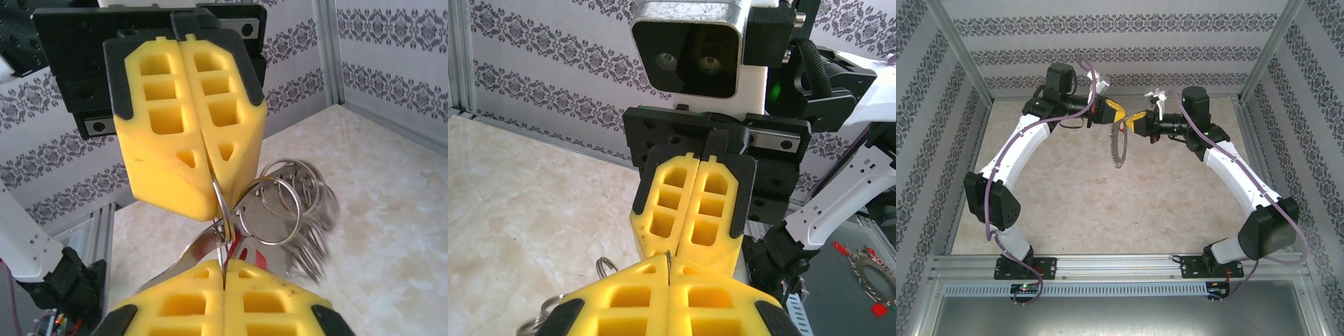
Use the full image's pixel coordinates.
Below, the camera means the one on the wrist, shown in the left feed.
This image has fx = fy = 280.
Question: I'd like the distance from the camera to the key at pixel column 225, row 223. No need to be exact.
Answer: Around 89 mm

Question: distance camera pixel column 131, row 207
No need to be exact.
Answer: Around 754 mm

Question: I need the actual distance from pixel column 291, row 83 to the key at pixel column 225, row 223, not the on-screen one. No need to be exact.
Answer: Around 766 mm

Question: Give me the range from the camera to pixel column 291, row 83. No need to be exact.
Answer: Around 781 mm

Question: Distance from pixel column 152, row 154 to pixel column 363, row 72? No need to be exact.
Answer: Around 754 mm

